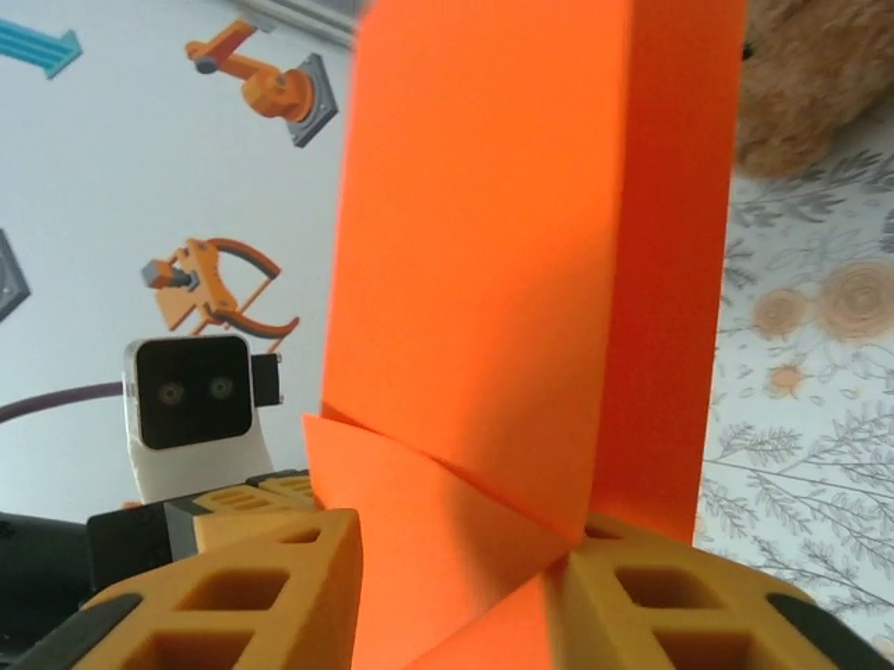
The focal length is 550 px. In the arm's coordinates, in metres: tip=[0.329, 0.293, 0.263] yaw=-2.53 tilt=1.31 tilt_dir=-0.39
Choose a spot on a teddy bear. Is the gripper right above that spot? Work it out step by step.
Teddy bear: at (817, 56)
Where the gripper would land: (468, 535)
Gap right in the picture ~ 0.019 m
Gap up in the picture ~ 0.212 m
Picture right, in the arm's axes = (cos(yaw), sin(yaw)) = (cos(-2.53), sin(-2.53)) = (-0.819, -0.574)
Picture up, in the arm's axes = (-sin(yaw), cos(yaw)) = (0.574, -0.819)
Move = gap right * picture right + gap up * picture up = 0.019 * (-0.819, -0.574) + 0.212 * (0.574, -0.819) = (0.106, -0.185) m
New position = tip + move = (0.329, 0.293) + (0.106, -0.185) = (0.435, 0.108) m
Distance to move = sqrt(0.106**2 + (-0.185)**2) = 0.213 m
Lined up (within 0.02 m)? 0.213 >= 0.02, so no
